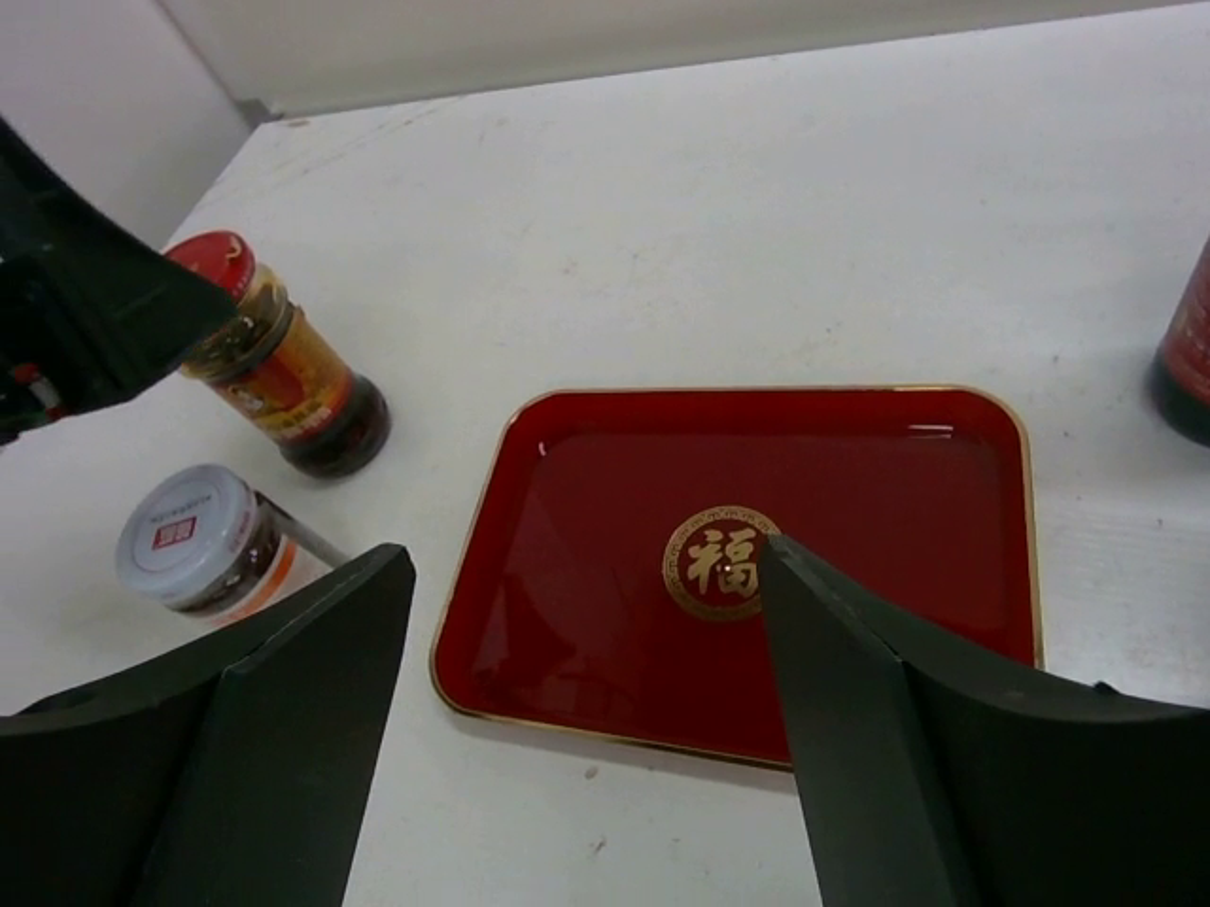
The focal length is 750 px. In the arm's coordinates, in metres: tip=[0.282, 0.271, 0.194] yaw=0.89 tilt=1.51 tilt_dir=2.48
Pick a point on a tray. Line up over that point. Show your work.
Tray: at (602, 613)
Spot straight below the gripper: (738, 761)
Error right in the picture ~ -0.054 m
Error up in the picture ~ 0.070 m
Picture right, in the arm's axes = (cos(yaw), sin(yaw)) = (cos(0.89), sin(0.89)) = (0.629, 0.777)
Picture up, in the arm's axes = (-sin(yaw), cos(yaw)) = (-0.777, 0.629)
Move = error right * picture right + error up * picture up = -0.054 * (0.629, 0.777) + 0.070 * (-0.777, 0.629) = (-0.088, 0.002) m
Goal = tip + move = (0.282, 0.271) + (-0.088, 0.002) = (0.194, 0.273) m
Length of the move = sqrt((-0.088)**2 + 0.002**2) = 0.088 m
Lined up to begin with (within 0.02 m)? 0.088 >= 0.02, so no
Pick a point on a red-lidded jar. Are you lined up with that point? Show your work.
Red-lidded jar: at (267, 363)
Spot straight below the gripper: (738, 761)
Error right in the picture ~ -0.190 m
Error up in the picture ~ 0.176 m
Picture right, in the arm's axes = (cos(yaw), sin(yaw)) = (cos(0.89), sin(0.89)) = (0.629, 0.777)
Picture up, in the arm's axes = (-sin(yaw), cos(yaw)) = (-0.777, 0.629)
Move = error right * picture right + error up * picture up = -0.190 * (0.629, 0.777) + 0.176 * (-0.777, 0.629) = (-0.256, -0.037) m
Goal = tip + move = (0.282, 0.271) + (-0.256, -0.037) = (0.026, 0.234) m
Length of the move = sqrt((-0.256)**2 + (-0.037)**2) = 0.259 m
Lined up (within 0.02 m)? 0.259 >= 0.02, so no
